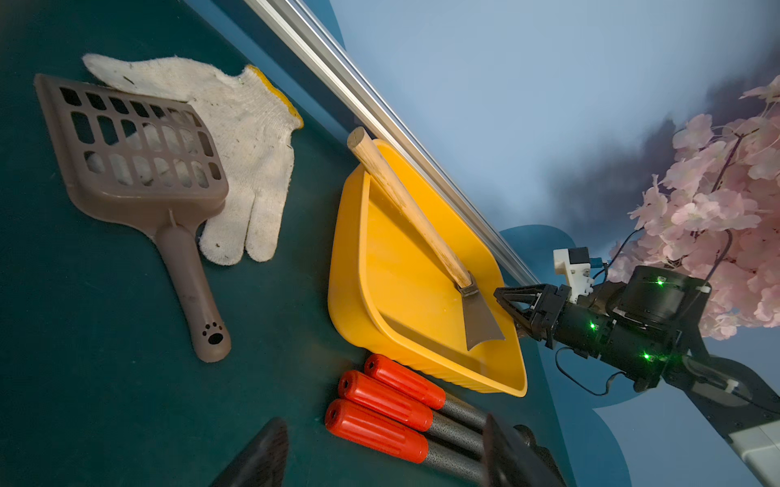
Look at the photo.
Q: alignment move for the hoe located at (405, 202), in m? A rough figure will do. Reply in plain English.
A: The move is 0.02 metres right and 0.01 metres up.
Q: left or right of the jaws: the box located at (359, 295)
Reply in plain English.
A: Looks like left.
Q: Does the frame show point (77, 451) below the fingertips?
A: Yes.
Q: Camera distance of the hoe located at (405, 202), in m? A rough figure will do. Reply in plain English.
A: 0.31 metres from the camera.
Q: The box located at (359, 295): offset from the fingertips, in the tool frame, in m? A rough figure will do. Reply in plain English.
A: The hand-frame displacement from the fingertips to the box located at (359, 295) is 0.02 metres left, 0.03 metres down and 0.12 metres forward.
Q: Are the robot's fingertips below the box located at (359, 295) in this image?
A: Yes.
